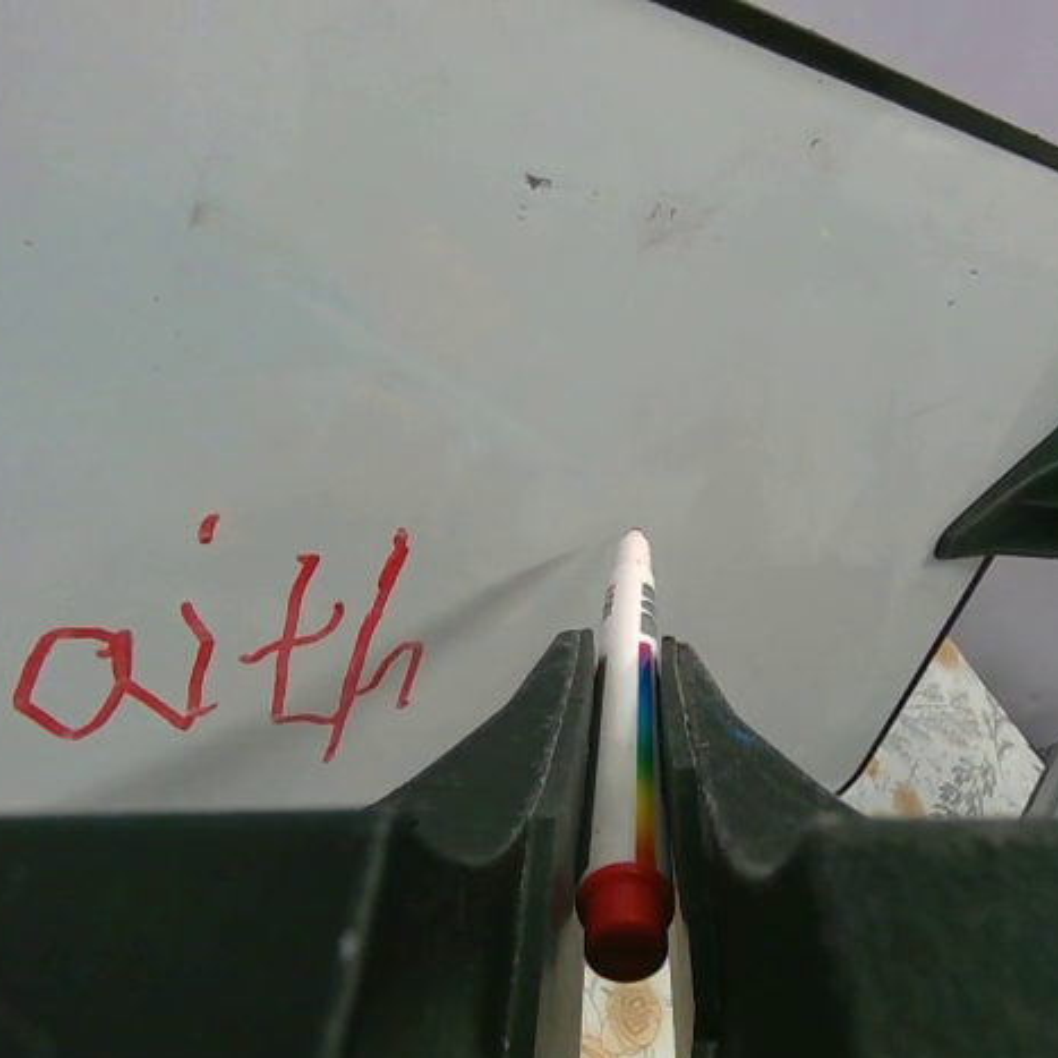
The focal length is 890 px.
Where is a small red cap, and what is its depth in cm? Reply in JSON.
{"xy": [626, 900], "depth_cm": 8.9}
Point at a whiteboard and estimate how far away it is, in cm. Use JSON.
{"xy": [350, 306], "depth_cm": 15.4}
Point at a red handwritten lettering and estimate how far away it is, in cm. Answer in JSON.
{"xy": [354, 689], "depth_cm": 20.6}
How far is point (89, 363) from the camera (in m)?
0.136
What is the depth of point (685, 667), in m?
0.126
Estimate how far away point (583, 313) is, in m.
0.184
